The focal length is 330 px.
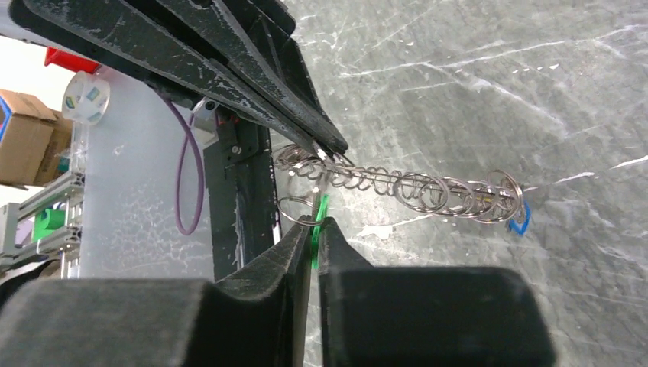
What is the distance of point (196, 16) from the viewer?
12.4cm

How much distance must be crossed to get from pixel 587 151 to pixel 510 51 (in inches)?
4.62

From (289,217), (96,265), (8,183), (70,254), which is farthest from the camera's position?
(8,183)

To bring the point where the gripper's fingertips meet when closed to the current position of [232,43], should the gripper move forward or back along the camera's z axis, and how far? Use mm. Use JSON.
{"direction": "back", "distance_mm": 21}

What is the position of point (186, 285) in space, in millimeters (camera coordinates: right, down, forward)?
(-14, 10, 33)

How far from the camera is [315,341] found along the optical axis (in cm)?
36.2

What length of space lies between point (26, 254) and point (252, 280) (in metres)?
0.964

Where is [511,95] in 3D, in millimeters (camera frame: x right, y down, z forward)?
(170, -81, 309)

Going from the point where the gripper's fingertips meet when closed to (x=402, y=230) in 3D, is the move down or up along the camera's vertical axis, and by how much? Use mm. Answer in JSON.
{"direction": "down", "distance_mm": 31}

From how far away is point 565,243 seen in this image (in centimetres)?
26.7

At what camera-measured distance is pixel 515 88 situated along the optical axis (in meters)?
0.308

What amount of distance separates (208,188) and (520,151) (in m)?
0.403

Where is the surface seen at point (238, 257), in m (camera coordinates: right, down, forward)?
(-0.121, 0.099, 0.435)

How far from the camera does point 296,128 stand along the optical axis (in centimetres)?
14.0

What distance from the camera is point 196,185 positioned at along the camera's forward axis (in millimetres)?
510

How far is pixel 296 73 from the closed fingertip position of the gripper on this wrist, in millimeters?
78

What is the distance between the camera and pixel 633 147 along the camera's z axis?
25.6cm

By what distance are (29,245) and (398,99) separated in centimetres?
88.4

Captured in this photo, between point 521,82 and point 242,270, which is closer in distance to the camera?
point 242,270

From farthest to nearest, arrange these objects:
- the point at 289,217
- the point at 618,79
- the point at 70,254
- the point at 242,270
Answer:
1. the point at 70,254
2. the point at 289,217
3. the point at 618,79
4. the point at 242,270

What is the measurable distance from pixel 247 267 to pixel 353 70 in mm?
360

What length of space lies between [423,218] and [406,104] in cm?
12.5

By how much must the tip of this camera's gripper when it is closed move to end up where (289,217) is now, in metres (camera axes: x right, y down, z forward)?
(-0.044, 0.025, 0.261)

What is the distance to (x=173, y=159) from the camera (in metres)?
0.555

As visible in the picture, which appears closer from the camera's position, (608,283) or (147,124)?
(608,283)

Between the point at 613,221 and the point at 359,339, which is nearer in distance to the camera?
the point at 359,339

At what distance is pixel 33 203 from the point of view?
77.9cm
